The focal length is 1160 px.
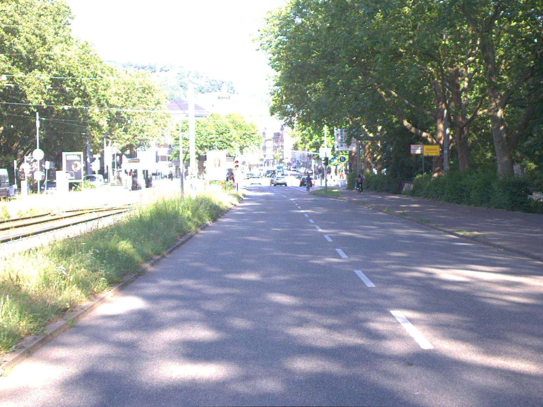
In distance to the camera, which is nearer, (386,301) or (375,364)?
(375,364)

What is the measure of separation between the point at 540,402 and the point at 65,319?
5.52 metres

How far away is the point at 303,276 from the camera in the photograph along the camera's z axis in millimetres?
17693

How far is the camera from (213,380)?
28.9ft

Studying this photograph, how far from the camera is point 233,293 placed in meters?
15.1

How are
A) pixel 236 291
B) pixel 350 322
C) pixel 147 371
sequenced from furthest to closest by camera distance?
pixel 236 291 → pixel 350 322 → pixel 147 371

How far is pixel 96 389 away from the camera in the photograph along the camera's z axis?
8395 mm

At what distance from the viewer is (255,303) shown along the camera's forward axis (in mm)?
14030

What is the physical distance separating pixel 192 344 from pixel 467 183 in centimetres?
4851

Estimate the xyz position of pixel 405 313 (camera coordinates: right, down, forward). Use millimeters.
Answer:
(1485, 1214, 12921)

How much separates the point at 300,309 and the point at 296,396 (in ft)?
17.2

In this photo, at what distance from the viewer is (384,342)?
1076 centimetres

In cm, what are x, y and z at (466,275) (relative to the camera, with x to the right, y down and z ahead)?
(305, 111, 1812)

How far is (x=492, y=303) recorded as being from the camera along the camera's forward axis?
14.1 meters

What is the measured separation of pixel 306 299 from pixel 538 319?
122 inches

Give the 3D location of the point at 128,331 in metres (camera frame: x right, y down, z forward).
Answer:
(-1.40, 1.25, 11.42)

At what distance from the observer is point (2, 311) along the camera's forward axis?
1008 centimetres

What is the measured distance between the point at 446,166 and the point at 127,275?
5688 cm

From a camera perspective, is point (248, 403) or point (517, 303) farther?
point (517, 303)

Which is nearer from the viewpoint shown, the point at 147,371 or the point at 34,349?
the point at 147,371

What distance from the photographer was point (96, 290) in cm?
1395

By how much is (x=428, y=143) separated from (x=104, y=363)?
6787 centimetres

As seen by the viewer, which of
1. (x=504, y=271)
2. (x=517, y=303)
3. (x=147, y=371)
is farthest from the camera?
(x=504, y=271)
